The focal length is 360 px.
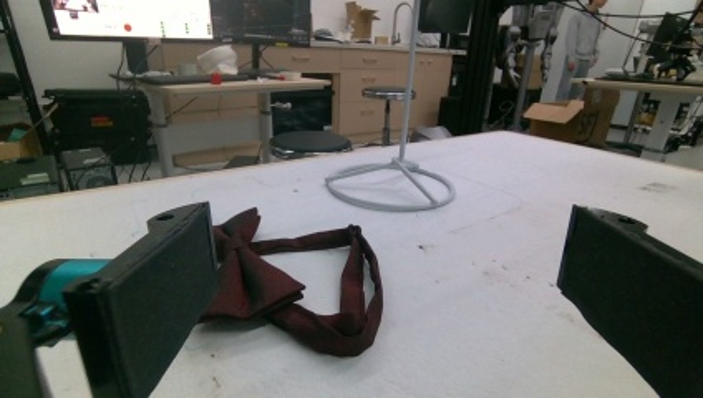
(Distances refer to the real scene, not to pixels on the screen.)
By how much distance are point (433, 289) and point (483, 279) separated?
3.8cm

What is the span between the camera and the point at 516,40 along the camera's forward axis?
3498 mm

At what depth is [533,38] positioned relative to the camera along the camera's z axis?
3.271 m

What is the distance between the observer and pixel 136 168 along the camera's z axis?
2.427 metres

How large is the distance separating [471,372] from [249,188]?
0.910 ft

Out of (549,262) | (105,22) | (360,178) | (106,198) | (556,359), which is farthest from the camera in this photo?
(105,22)

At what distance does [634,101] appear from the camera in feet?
14.077

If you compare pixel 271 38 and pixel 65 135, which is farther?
pixel 65 135

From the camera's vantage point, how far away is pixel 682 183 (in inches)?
17.62

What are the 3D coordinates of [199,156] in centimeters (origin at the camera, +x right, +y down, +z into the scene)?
(-105.9, -29.6, 250.3)

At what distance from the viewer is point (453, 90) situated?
12.246 feet

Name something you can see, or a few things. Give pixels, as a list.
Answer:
- bow tie [290,287]

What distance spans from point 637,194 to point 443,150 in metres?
0.246

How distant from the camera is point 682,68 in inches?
71.45

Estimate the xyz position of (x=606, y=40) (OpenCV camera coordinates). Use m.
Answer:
(2.297, -1.433, 3.224)

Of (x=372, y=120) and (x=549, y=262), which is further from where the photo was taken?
(x=372, y=120)

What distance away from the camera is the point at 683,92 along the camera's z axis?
1533mm

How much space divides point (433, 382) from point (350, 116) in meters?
3.106
